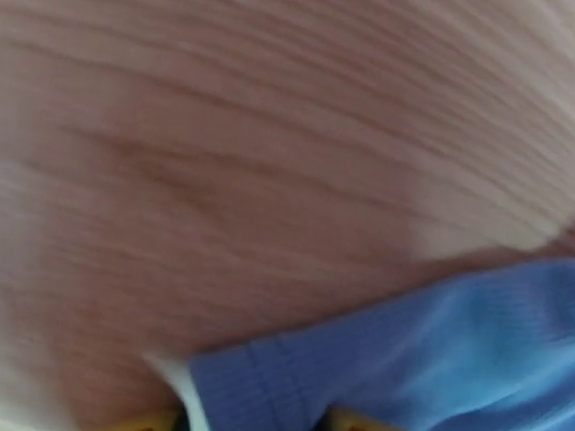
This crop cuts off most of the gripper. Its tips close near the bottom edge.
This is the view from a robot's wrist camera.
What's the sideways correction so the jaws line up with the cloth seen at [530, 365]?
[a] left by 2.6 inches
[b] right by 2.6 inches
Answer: b
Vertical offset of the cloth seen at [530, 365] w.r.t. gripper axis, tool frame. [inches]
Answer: Up by 0.4 inches
